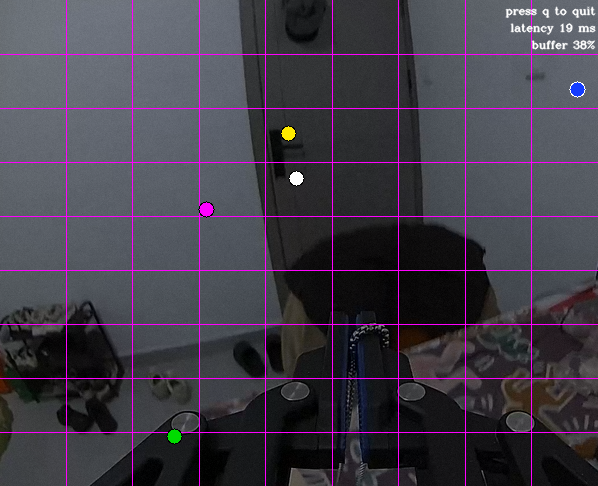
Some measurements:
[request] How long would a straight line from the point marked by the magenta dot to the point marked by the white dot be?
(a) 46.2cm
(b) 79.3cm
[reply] (a)
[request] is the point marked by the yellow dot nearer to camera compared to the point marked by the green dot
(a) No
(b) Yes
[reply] (a)
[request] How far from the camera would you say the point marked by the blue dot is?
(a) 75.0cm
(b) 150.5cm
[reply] (a)
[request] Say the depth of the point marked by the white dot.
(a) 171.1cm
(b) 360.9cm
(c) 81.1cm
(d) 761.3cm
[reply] (a)
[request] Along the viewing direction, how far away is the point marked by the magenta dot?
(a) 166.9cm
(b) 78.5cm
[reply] (a)
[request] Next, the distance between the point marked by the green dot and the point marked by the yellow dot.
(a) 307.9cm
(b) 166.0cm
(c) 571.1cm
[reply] (b)
